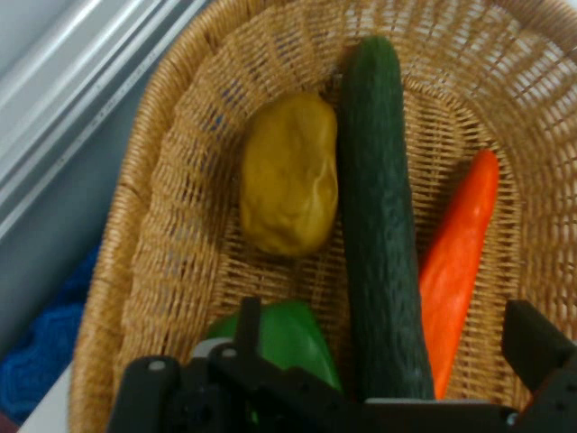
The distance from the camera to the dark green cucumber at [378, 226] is 26 cm.
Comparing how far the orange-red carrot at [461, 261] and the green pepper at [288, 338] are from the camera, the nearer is the green pepper.
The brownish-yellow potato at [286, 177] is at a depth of 28 cm.
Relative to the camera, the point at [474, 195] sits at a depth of 31 cm.
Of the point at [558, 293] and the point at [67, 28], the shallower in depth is the point at [558, 293].
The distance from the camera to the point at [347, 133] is 30 cm.
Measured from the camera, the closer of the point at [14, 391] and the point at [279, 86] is the point at [279, 86].
